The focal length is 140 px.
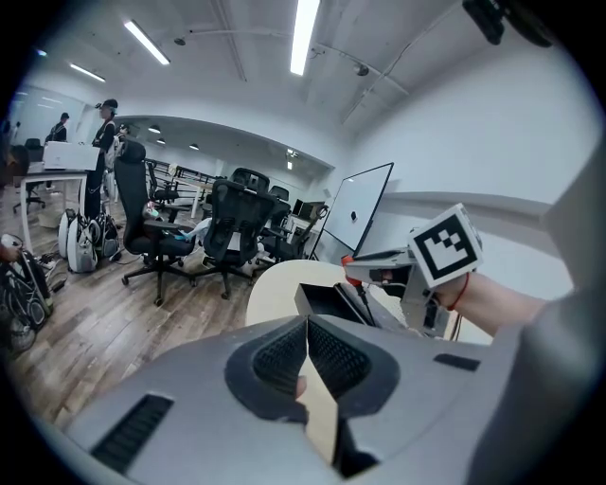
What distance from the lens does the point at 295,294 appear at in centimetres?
40.6

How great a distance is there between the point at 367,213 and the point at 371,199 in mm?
147

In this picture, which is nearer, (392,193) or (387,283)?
(387,283)

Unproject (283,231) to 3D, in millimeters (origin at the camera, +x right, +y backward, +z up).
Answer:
(-307, -2146, 165)

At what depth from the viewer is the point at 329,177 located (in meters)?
3.02

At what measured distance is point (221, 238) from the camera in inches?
44.10

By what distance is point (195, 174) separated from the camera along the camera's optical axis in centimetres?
333.0

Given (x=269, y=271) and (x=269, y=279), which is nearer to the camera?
(x=269, y=279)

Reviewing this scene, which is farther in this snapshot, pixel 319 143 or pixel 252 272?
pixel 319 143

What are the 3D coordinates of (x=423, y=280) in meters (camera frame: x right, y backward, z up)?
(0.138, -0.133, -0.044)

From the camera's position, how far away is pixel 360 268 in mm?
218

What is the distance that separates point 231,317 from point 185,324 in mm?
368

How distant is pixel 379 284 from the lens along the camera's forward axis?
0.642 ft

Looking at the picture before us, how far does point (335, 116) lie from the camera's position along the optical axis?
8.016ft

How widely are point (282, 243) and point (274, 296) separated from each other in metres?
1.49

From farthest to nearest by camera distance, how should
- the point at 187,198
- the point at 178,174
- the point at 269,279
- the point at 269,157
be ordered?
the point at 269,157
the point at 187,198
the point at 178,174
the point at 269,279

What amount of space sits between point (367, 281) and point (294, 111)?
11.559 ft

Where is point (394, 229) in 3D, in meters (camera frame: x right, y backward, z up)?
(0.853, -1.215, 0.120)

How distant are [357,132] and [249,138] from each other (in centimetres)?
338.1

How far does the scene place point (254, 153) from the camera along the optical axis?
4144 mm

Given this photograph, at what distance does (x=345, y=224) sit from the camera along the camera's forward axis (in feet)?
5.26

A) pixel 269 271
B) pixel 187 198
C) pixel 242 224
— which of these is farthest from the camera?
pixel 187 198

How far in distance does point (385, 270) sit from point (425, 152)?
135.0 cm
